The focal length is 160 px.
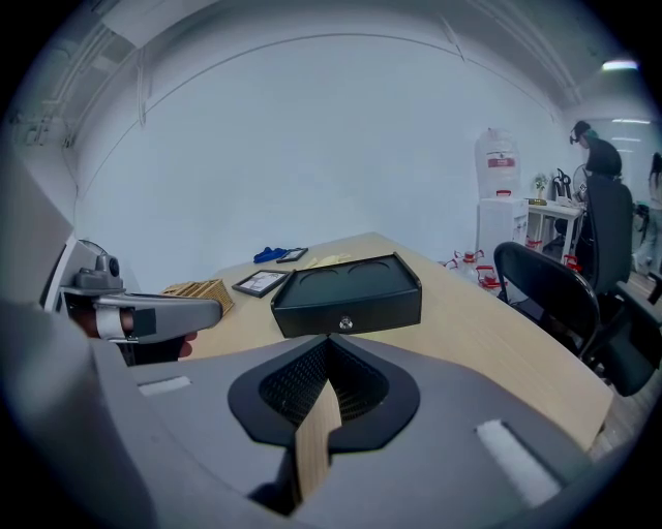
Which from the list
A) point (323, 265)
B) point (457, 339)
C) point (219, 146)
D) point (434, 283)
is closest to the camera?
point (457, 339)

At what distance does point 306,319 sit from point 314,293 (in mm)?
47

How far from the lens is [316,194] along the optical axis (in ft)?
2.633

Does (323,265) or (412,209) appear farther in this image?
(412,209)

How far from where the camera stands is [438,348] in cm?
17.7

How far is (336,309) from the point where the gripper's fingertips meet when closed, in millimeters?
130

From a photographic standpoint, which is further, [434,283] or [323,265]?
[323,265]

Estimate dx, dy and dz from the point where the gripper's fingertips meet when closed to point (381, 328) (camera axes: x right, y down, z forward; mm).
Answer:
(87, 59, 131)

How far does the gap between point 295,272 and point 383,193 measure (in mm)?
722

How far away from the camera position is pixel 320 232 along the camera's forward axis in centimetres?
86.9

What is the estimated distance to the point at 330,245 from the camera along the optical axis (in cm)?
79.9

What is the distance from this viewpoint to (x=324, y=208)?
0.828m

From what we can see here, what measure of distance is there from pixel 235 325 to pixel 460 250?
1.365 meters

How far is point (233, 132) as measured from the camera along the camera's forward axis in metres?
0.644

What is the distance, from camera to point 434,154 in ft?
2.485

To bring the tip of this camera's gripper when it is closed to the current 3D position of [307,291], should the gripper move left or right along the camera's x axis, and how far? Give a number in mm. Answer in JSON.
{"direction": "left", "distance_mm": 38}

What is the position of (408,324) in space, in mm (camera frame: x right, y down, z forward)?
(124, 108, 231)

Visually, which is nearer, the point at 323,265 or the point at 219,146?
the point at 323,265

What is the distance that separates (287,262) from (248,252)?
34.8 centimetres

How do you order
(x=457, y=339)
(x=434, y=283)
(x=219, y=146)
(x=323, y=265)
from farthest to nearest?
1. (x=219, y=146)
2. (x=323, y=265)
3. (x=434, y=283)
4. (x=457, y=339)

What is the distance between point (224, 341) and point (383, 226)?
88.7cm

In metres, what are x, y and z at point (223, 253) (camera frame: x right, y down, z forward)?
(-0.673, -0.037, 0.855)

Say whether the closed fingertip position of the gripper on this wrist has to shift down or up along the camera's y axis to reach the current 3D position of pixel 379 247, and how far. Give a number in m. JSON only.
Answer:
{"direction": "up", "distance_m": 0.101}

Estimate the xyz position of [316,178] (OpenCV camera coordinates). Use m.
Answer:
(-0.088, -0.435, 0.775)

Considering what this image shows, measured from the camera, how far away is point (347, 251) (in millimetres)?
650

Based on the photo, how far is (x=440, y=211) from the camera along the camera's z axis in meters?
0.872

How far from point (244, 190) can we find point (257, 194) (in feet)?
0.260
